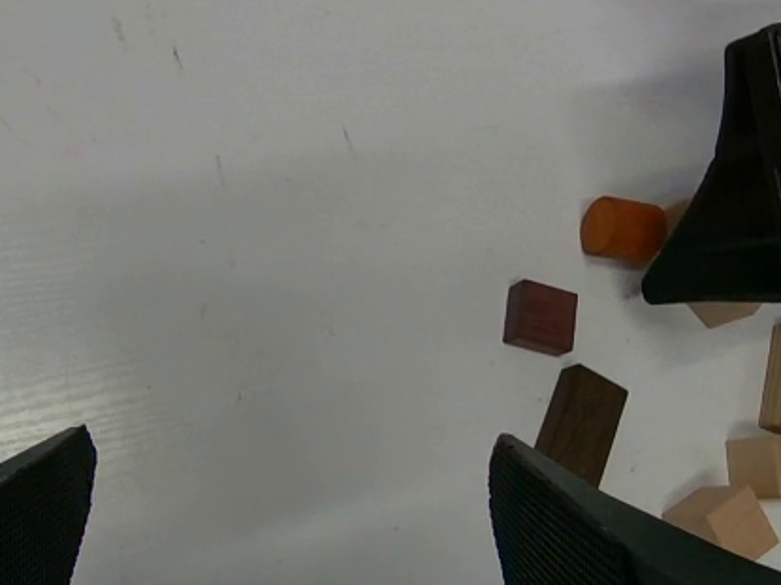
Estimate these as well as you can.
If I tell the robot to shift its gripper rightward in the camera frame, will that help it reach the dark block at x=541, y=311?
yes
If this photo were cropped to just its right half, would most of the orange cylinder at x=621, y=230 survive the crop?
yes
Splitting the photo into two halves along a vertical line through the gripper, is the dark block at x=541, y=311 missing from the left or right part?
left
